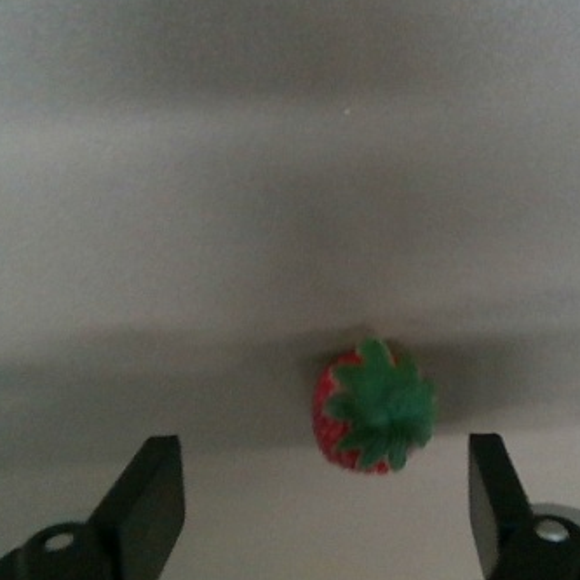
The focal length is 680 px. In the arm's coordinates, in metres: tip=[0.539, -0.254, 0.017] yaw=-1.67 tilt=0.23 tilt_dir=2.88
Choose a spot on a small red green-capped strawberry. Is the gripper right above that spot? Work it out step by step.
Small red green-capped strawberry: at (375, 401)
Going straight down, the gripper lands at: (328, 448)
Error right in the picture ≈ 0.012 m
Error up in the picture ≈ 0.012 m
Picture right, in the arm's axes = (cos(yaw), sin(yaw)) = (cos(-1.67), sin(-1.67)) = (-0.099, -0.995)
Picture up, in the arm's axes = (-sin(yaw), cos(yaw)) = (0.995, -0.099)
Move = error right × picture right + error up × picture up = 0.012 × (-0.099, -0.995) + 0.012 × (0.995, -0.099) = (0.011, -0.013) m
New position = tip + move = (0.539, -0.254) + (0.011, -0.013) = (0.550, -0.267) m
Distance to move = √(0.011² + (-0.013)²) = 0.017 m
Lined up (within 0.02 m)? 0.017 < 0.02, so yes
